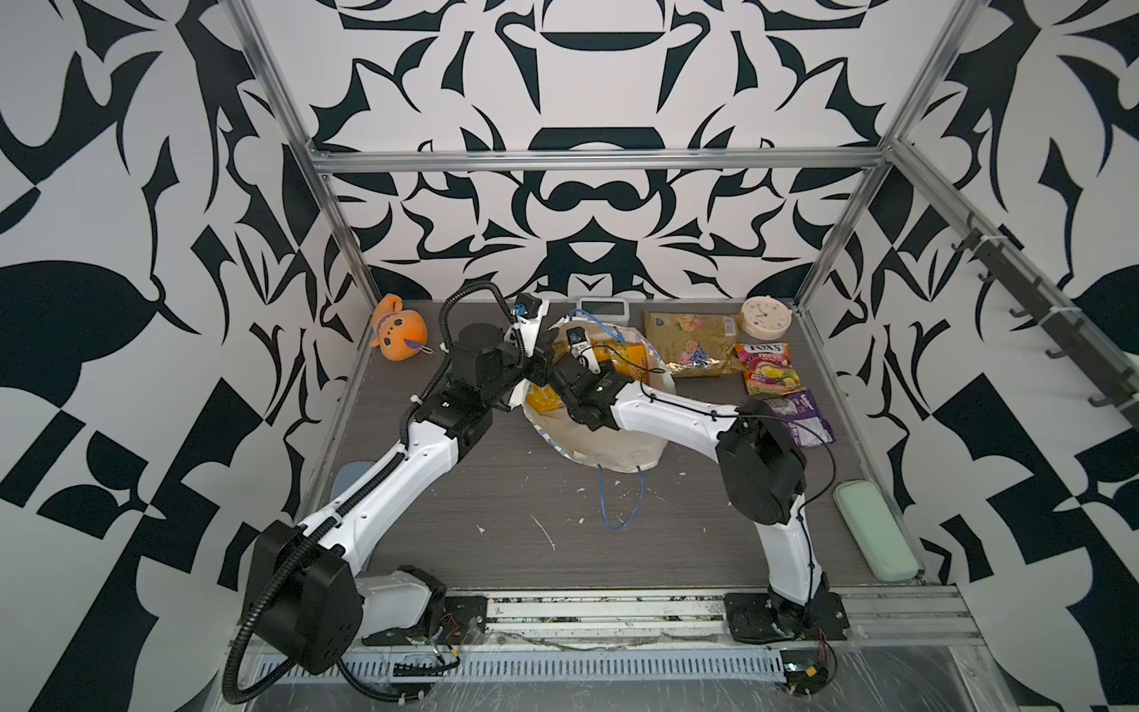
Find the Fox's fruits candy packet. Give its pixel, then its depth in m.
(767, 369), 1.055 m
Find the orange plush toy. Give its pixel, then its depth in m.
(407, 333), 1.050 m
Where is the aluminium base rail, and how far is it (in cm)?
(524, 639), 73.9 cm
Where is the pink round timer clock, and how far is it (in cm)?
(765, 318), 116.7 cm
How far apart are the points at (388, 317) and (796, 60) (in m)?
0.998
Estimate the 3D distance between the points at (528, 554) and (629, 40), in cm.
94.1
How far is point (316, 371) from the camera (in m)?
1.005
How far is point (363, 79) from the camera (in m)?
0.843
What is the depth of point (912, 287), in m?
0.886
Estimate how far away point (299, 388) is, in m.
0.944
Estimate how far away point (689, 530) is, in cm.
85.0
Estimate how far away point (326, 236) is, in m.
1.060
